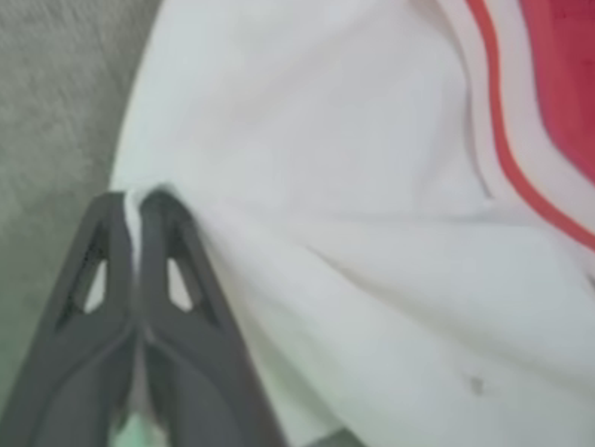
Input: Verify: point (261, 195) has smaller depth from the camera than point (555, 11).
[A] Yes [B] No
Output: [A]
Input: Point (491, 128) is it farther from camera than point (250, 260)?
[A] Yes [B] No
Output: [A]
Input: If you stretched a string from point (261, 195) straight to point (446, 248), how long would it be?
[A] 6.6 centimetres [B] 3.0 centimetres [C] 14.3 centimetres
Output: [B]
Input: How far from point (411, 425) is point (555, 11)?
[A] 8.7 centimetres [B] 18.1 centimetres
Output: [A]
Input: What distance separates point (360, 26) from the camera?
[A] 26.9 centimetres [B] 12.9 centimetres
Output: [B]
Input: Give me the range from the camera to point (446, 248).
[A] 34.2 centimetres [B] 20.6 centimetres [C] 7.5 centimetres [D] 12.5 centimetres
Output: [D]
